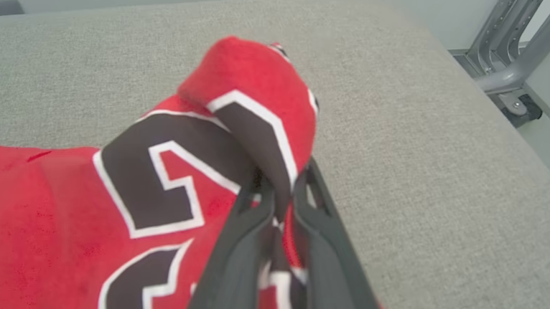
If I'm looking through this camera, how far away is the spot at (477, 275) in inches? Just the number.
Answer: 8.0
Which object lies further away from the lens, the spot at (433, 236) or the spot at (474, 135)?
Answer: spot at (474, 135)
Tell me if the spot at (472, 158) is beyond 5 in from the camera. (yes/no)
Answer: yes
